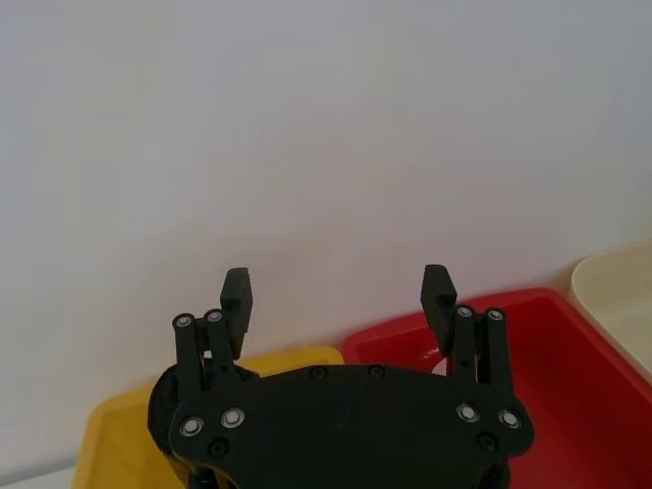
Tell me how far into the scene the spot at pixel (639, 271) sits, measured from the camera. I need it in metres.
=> 0.373 m or so.
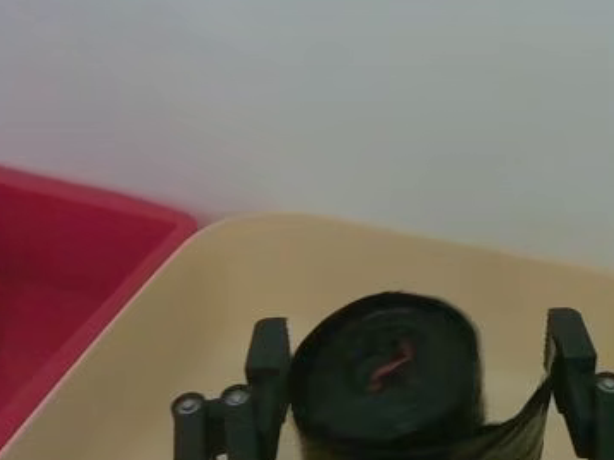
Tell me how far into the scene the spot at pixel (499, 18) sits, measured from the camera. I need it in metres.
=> 0.280 m or so.
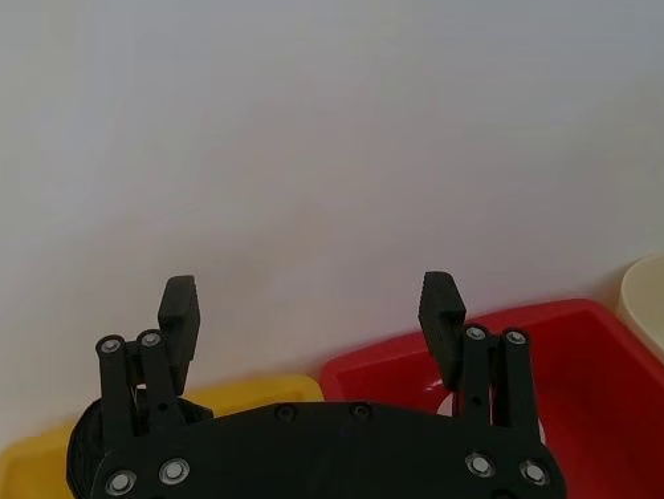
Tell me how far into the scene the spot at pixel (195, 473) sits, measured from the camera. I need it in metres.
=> 0.108 m or so.
